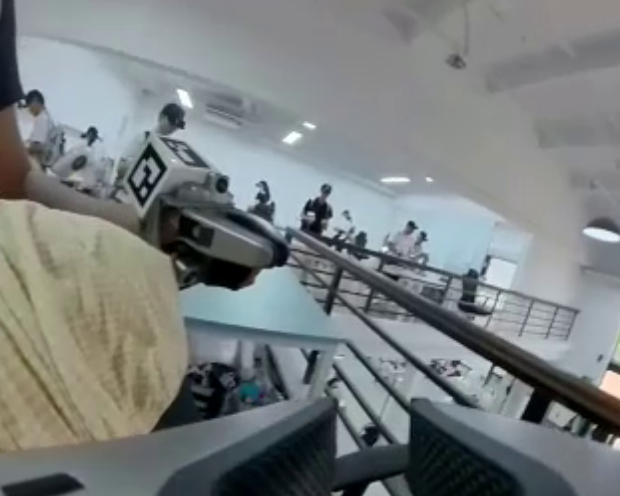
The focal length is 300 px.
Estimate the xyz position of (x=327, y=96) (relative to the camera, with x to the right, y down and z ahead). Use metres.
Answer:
(0.156, -1.745, 3.277)

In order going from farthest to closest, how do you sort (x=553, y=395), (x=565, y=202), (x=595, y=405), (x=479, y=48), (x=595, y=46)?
(x=565, y=202)
(x=479, y=48)
(x=595, y=46)
(x=553, y=395)
(x=595, y=405)

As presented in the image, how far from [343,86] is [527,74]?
2.39 metres

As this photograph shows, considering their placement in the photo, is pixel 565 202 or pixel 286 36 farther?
pixel 565 202

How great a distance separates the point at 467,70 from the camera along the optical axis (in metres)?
3.53

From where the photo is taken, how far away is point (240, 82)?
303.1 centimetres

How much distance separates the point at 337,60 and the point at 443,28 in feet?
4.20

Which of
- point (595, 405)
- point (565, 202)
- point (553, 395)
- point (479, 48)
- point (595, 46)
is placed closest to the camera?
point (595, 405)

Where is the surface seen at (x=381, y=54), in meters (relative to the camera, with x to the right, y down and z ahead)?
(0.782, -2.379, 3.241)

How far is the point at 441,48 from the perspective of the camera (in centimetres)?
314.1

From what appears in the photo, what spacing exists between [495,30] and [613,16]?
130.4cm

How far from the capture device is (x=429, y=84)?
3498 mm

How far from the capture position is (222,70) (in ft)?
9.68

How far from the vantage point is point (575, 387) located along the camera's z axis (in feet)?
1.70

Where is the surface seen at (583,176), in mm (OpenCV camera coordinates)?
(5168, -1462, 4216)

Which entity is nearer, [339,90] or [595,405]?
[595,405]

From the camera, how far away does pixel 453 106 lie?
144.03 inches

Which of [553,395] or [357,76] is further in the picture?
[357,76]

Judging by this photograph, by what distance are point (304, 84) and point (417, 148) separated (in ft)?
5.54

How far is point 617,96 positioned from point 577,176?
263.9 centimetres

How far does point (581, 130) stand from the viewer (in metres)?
3.30

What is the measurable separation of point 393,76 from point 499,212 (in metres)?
2.90

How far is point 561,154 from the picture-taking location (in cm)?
403.4
